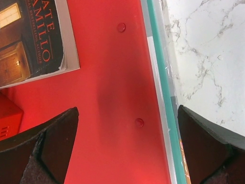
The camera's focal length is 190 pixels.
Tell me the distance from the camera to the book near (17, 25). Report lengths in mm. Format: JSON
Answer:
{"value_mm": 207}
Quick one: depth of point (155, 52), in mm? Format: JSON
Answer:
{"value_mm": 155}
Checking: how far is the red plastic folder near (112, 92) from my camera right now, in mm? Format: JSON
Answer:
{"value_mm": 180}
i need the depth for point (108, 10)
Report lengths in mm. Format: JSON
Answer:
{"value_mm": 168}
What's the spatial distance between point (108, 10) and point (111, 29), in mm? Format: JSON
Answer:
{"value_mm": 17}
